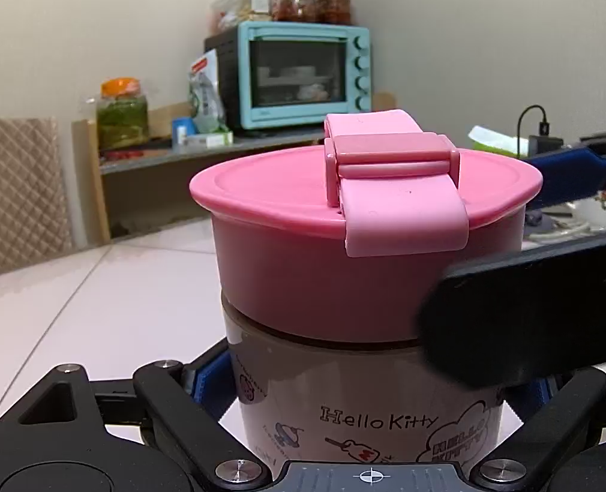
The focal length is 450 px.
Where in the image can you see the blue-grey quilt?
I can't tell, because I don't see any blue-grey quilt.
Where in the image do you see a teal toaster oven, and how far from the camera (in millimetres)?
(297, 77), 1239mm
Quick one: depth of the Hello Kitty bottle at pixel (369, 413)? Roughly is fine. Use a full sentence.
The depth of the Hello Kitty bottle at pixel (369, 413) is 90mm.
Tell me the distance between the point at (477, 38) and the point at (354, 58). Roughly is fine. Use a full sentence.
From the point at (477, 38) to the point at (354, 58) it is 391mm.
Find the wide pink cap and give the pixel.
(309, 269)
